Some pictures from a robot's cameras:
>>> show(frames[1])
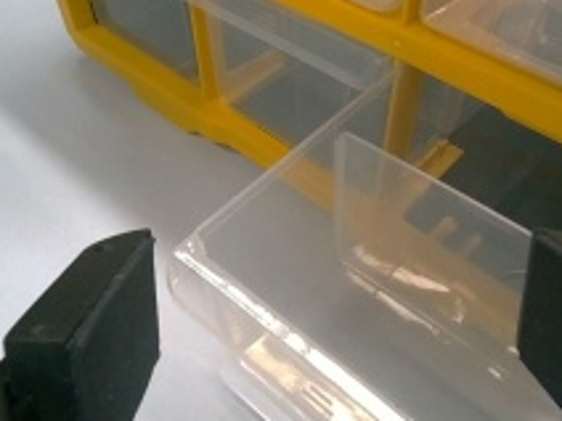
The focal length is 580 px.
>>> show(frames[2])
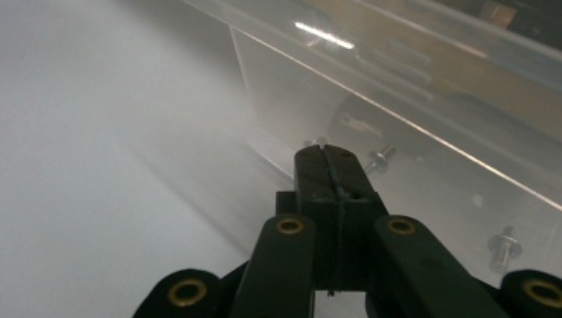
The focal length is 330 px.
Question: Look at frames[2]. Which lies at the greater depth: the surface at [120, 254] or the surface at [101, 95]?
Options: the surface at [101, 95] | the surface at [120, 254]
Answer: the surface at [101, 95]

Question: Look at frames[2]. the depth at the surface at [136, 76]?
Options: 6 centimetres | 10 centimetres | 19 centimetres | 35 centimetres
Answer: 19 centimetres

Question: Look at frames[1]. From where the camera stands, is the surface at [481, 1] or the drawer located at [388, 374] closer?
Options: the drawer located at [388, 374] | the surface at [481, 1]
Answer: the surface at [481, 1]

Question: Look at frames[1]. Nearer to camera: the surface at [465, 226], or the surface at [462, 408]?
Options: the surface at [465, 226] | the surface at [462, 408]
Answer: the surface at [465, 226]

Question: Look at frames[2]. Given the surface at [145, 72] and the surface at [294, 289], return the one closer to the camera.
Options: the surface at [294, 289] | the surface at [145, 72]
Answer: the surface at [294, 289]

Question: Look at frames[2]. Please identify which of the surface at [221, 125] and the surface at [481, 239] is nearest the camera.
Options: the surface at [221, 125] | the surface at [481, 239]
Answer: the surface at [481, 239]

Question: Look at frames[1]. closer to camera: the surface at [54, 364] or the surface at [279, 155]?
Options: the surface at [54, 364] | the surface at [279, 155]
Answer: the surface at [54, 364]

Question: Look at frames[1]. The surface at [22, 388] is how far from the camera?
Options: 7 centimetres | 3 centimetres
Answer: 7 centimetres

